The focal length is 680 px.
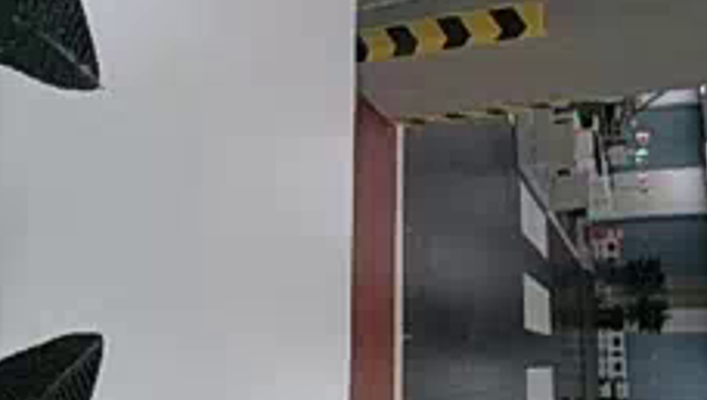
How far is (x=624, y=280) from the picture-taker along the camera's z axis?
1404.5 centimetres

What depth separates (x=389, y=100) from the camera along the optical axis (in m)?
2.918

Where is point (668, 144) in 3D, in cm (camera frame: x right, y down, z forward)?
(654.8, -116.3, 1403.6)

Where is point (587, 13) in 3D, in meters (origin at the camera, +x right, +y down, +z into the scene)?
(0.751, -0.598, 2.170)

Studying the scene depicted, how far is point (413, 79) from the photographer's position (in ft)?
8.844

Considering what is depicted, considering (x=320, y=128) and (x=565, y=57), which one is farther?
(x=565, y=57)

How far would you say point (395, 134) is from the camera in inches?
129.23

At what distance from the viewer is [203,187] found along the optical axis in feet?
1.314

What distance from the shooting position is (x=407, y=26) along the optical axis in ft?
7.830

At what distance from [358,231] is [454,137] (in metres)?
1.890

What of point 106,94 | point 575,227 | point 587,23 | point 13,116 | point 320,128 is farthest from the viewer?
point 575,227

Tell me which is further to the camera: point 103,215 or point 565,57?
point 565,57

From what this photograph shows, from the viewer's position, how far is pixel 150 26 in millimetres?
368

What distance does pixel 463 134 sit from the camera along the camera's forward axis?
472.7 cm

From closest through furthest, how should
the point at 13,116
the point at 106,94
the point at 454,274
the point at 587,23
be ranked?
the point at 13,116 → the point at 106,94 → the point at 587,23 → the point at 454,274

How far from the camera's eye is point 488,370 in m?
4.936

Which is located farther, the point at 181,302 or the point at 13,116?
the point at 181,302

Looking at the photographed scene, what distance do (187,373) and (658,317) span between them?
593.88 inches

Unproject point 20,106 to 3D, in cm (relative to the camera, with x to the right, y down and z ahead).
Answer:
(-14.2, -4.0, 28.4)

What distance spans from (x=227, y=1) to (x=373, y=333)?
8.197 ft

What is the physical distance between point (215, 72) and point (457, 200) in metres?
4.054

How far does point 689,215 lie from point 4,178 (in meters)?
15.349

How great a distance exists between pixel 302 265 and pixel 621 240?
14.886 meters
